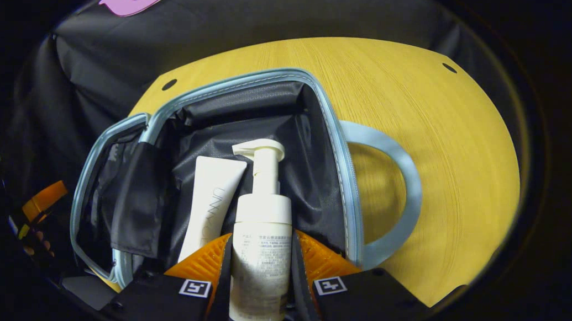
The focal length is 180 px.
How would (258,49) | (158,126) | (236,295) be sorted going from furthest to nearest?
(258,49) → (158,126) → (236,295)

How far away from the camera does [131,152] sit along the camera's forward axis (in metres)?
0.230

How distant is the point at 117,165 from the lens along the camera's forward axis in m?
0.227

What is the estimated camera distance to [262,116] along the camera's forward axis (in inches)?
9.19

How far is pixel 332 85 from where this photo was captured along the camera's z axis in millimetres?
273

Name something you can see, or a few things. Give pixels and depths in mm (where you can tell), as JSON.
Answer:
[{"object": "white pump bottle", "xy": [261, 246], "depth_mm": 105}, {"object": "white tube", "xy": [209, 207], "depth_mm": 157}, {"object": "small suitcase", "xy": [344, 180], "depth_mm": 115}, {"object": "yellow table", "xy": [449, 141]}]

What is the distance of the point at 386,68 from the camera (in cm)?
28.4

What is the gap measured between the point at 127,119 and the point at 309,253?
14.38 inches

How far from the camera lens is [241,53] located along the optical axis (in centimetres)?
40.7

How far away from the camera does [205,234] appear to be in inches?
5.59

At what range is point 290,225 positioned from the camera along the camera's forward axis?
0.127 meters

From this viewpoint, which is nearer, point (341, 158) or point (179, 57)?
point (341, 158)

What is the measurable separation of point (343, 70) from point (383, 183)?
0.255 meters

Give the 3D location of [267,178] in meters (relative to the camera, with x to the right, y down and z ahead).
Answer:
(-0.015, 0.016, 0.141)

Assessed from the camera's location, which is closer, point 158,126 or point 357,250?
point 357,250

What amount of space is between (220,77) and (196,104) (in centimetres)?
19.0

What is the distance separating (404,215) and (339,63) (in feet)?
1.129

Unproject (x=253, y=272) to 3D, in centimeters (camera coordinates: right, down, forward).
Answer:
(-1.8, 8.4, 9.4)
